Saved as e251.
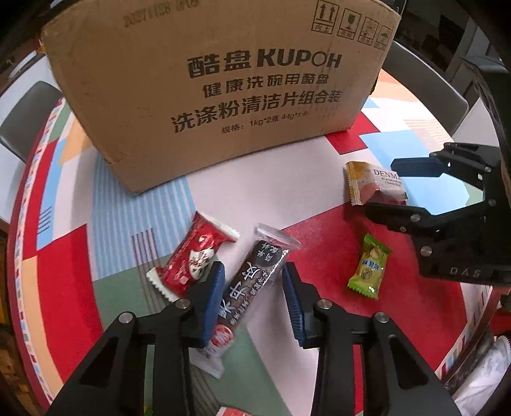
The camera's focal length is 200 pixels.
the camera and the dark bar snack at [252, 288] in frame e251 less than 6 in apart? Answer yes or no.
Yes
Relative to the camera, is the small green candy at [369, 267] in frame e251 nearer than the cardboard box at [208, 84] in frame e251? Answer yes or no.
No
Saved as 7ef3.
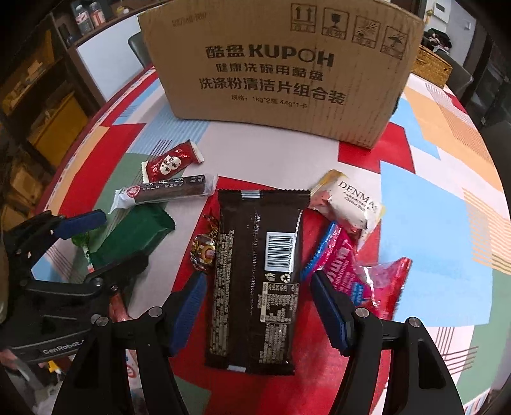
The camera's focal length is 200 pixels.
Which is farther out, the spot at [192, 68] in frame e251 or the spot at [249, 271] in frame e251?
The spot at [249, 271] in frame e251
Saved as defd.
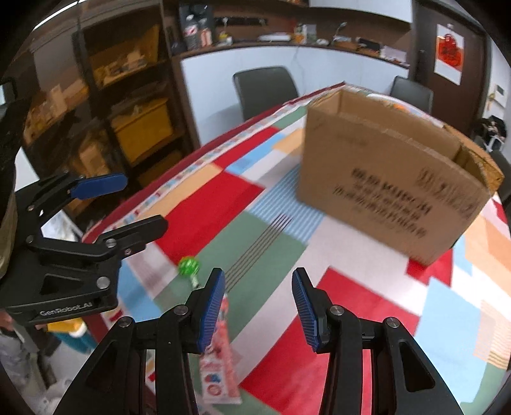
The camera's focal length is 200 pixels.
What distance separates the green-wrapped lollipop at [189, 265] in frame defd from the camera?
8.7 in
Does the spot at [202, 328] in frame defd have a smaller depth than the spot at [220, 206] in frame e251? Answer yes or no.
Yes
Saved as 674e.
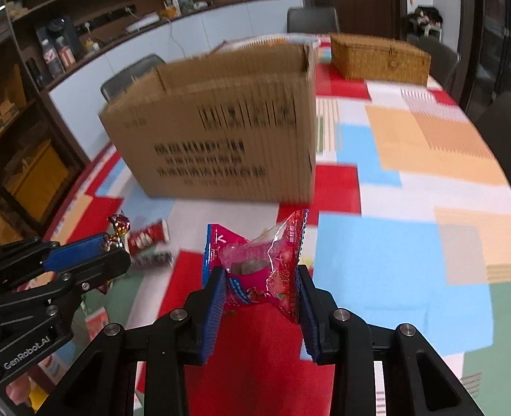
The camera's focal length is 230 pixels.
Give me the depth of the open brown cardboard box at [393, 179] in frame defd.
6.6 in
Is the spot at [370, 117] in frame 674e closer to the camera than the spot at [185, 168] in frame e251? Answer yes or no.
No
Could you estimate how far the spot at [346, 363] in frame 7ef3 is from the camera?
4.2 in
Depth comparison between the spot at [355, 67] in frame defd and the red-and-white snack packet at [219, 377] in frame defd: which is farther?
The spot at [355, 67] in frame defd
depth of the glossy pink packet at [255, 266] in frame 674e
4.3 in
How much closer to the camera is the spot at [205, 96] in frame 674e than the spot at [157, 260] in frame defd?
3.3 in
